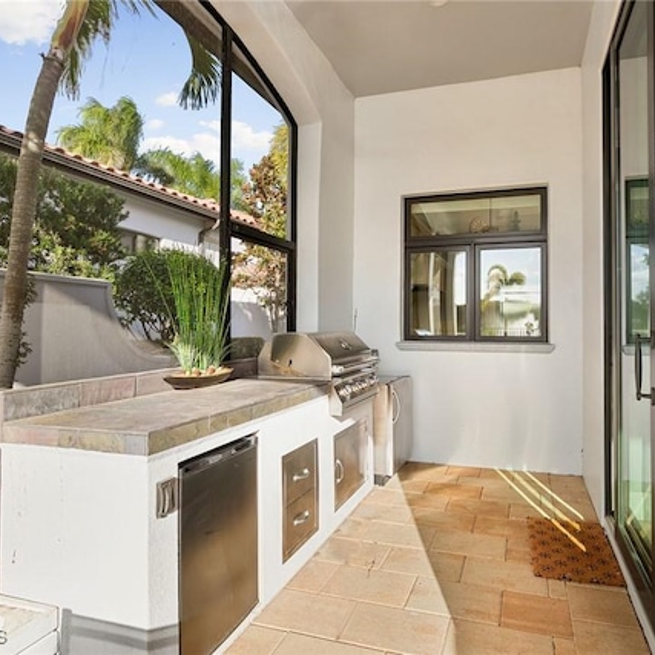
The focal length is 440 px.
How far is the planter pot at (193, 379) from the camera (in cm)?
219.9
